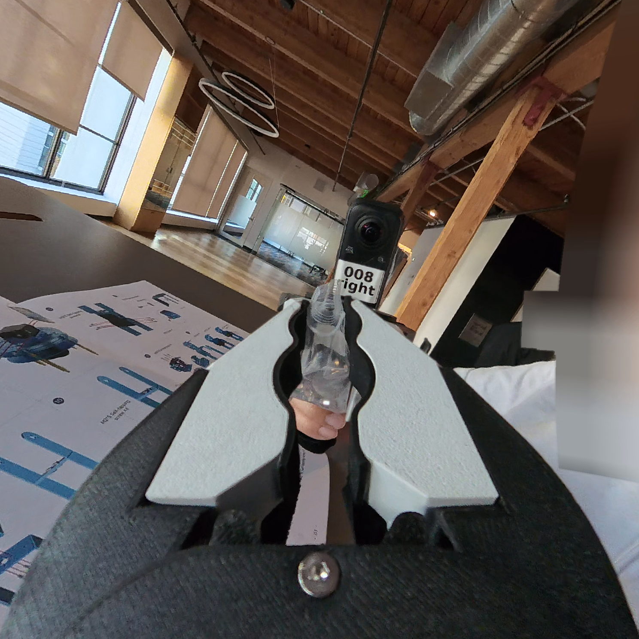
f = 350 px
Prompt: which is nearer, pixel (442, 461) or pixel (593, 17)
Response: pixel (442, 461)

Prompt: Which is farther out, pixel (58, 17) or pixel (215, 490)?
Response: pixel (58, 17)

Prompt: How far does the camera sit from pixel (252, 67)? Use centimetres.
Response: 516.0 centimeters

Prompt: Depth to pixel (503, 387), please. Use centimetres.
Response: 38.2 centimeters

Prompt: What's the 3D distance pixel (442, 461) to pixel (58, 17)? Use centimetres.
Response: 534.9 centimeters

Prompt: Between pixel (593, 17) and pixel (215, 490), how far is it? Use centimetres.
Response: 278.6 centimeters

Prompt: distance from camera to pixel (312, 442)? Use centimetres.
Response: 27.2 centimeters

